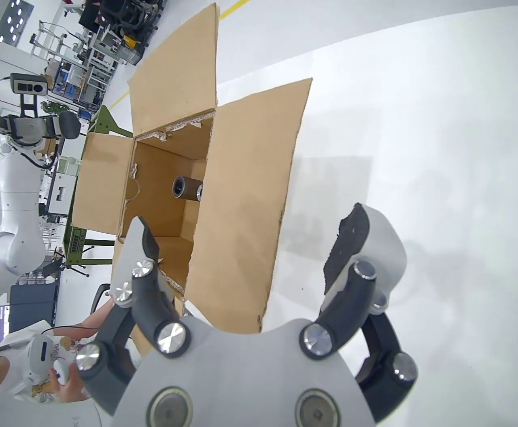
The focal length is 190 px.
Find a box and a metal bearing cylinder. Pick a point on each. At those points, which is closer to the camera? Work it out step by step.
Box: at (218, 244), depth ≈ 19.1 cm
Metal bearing cylinder: at (186, 187), depth ≈ 41.8 cm
Depths: 19.1 < 41.8
Closer: box
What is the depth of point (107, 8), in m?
2.731
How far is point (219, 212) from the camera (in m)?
0.195
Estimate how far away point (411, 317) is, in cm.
20.2
